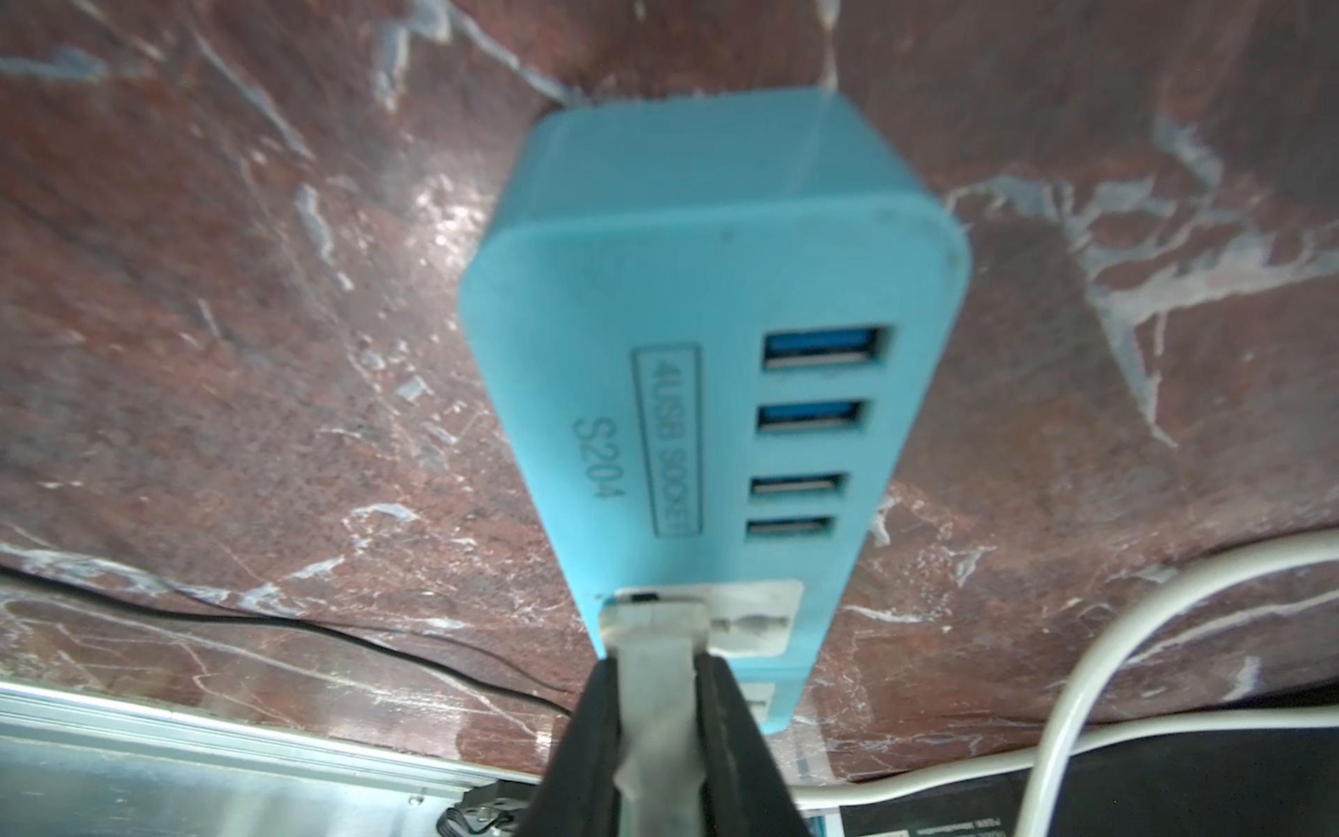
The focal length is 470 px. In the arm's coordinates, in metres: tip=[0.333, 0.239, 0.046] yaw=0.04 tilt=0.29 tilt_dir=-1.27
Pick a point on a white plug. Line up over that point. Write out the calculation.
White plug: at (657, 724)
Going straight down, the gripper lands at: (650, 517)
Offset right in the image: about -0.001 m
Offset up in the image: about 0.015 m (as if seen from straight overhead; perspective puts the point's pixel below the landing spot)
Image right, in the arm's axes = (cos(yaw), sin(yaw)) = (cos(0.04), sin(0.04)) = (0.999, 0.040)
Image up, in the arm's axes = (-sin(yaw), cos(yaw)) = (-0.040, 0.999)
Move = offset right * image right + offset up * image up = -0.001 * (0.999, 0.040) + 0.015 * (-0.040, 0.999) = (-0.002, 0.015) m
Target = tip + move = (0.333, 0.239) + (-0.002, 0.015) = (0.331, 0.254) m
Distance to move = sqrt((-0.002)^2 + 0.015^2) = 0.015 m
Lined up before the move (within 0.02 m)? 0.015 < 0.02, so yes
